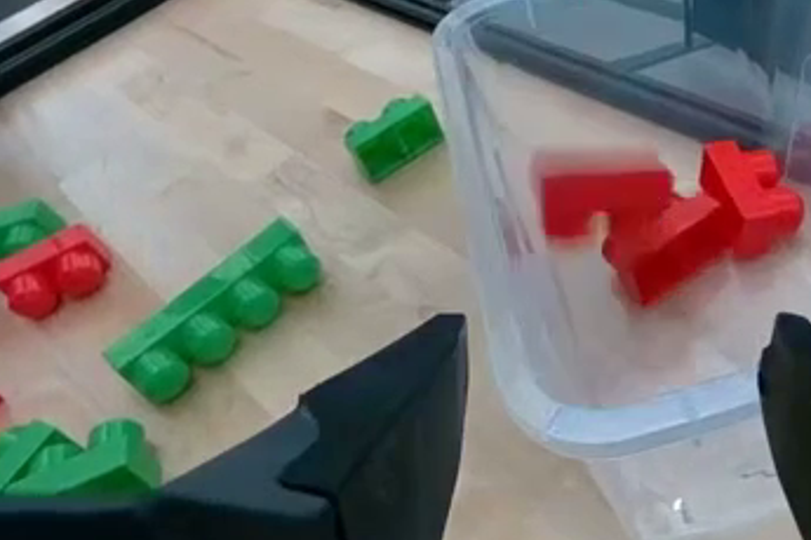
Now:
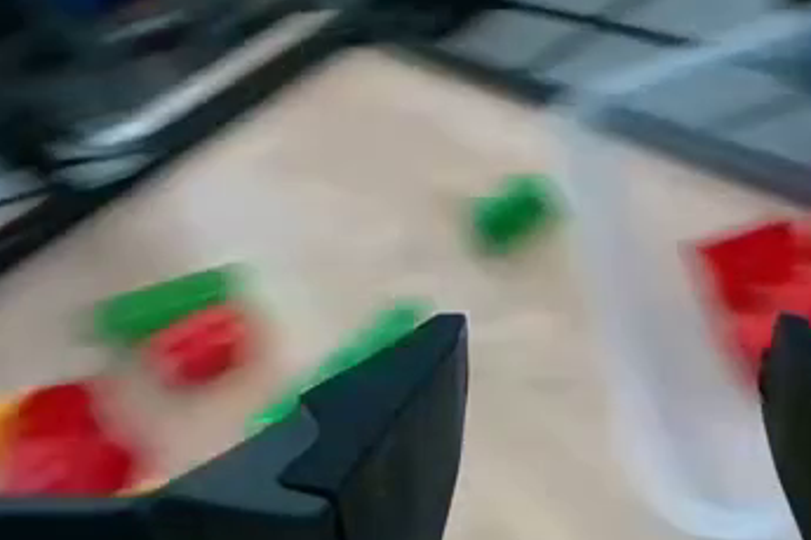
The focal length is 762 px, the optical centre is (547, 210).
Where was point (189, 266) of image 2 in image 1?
[44, 188]
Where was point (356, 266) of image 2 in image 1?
[229, 189]
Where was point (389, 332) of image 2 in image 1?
[266, 260]
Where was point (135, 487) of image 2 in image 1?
out of view
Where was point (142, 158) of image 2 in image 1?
out of view
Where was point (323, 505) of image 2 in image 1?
on the gripper
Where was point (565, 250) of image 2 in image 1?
[447, 175]
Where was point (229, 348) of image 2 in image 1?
[85, 272]
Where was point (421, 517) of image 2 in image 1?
on the gripper
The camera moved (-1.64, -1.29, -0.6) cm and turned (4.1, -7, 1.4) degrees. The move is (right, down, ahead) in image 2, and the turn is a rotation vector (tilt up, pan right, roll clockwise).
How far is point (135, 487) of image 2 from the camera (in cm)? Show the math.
In image 1: out of view, so can't triangulate
Depth by eye ~ 48.7 cm
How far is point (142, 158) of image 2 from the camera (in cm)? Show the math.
In image 1: out of view, so can't triangulate
Depth by eye ~ 81.8 cm
